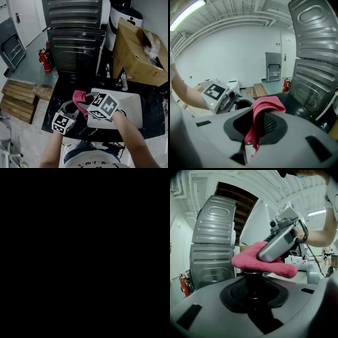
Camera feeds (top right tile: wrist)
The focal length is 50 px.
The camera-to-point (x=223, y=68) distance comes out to 5.4 ft.
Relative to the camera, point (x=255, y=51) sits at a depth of 5.1 ft.
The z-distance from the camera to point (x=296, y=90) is 1.6 ft.
